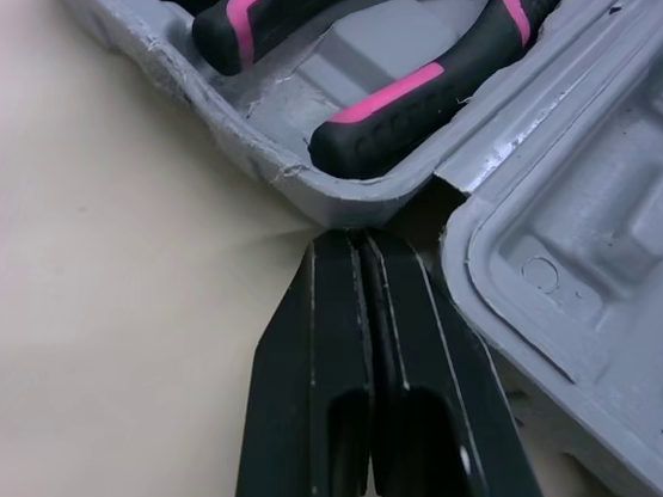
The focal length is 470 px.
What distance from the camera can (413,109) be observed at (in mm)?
96

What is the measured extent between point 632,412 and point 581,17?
8.8 cm

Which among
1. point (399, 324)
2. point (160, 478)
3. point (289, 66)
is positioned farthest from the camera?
point (289, 66)

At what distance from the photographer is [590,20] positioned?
107 millimetres

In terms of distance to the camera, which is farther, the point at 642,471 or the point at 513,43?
the point at 513,43

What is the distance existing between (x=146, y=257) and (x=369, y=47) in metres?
0.073

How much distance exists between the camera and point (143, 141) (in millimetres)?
112

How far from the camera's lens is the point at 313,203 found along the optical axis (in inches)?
3.45

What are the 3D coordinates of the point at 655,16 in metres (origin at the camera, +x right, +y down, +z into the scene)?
(0.078, -0.056, 0.109)

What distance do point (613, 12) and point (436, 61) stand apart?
46mm

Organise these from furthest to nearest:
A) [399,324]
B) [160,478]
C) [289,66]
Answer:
[289,66] > [160,478] > [399,324]

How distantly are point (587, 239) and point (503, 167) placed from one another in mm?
30

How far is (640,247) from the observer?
9.8 centimetres

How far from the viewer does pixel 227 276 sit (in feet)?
0.330

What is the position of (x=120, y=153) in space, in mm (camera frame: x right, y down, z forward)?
(-50, -23, 113)

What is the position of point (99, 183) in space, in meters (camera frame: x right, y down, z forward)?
(-0.055, -0.015, 0.111)

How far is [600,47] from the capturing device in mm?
102

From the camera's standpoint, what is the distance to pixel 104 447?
0.089m

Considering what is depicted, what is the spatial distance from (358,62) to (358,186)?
47 millimetres

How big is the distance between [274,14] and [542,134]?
0.065 metres

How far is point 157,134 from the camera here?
112 millimetres

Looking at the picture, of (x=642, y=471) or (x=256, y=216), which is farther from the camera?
(x=256, y=216)
